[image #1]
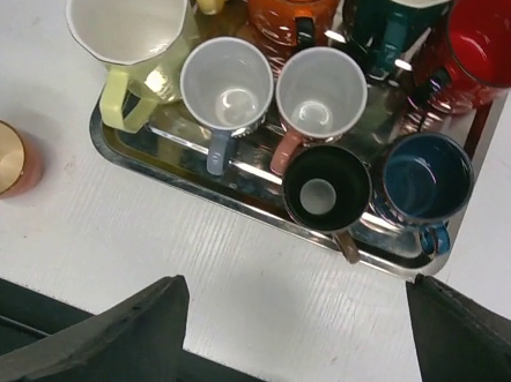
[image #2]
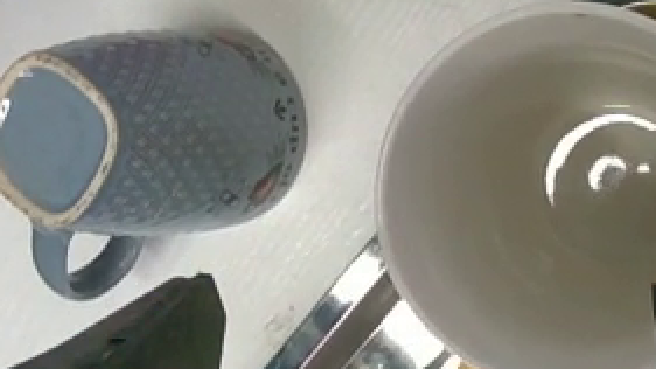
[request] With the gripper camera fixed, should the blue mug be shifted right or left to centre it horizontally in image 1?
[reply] left
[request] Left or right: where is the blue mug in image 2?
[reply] left
